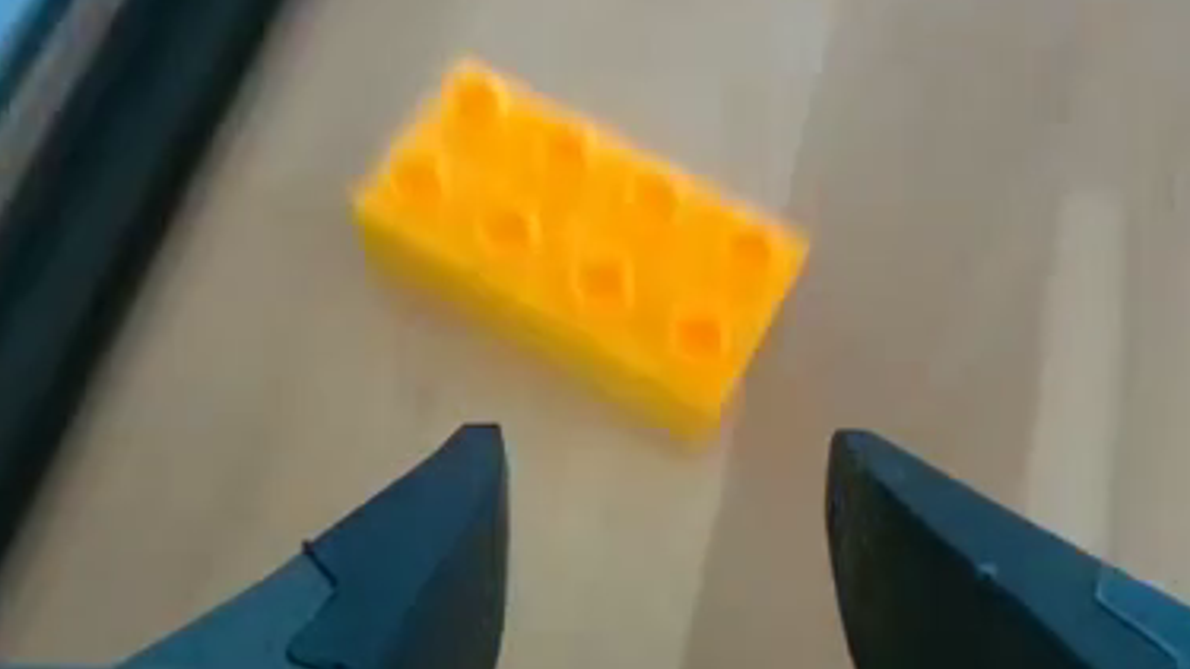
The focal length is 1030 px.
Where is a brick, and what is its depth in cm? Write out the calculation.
Pixel: (582, 245)
Edge pixels: (395, 141), (756, 347)
Span in the image = √((756 − 395)² + (347 − 141)²) = 416 px
Physical span ≈ 6.8 cm
Distance from the camera = focal length × physical span / span in the image = 1030 × 6.8 / 416 = 16.8 cm
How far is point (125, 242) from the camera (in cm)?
16.6
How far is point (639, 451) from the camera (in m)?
0.165
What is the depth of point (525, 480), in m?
0.162
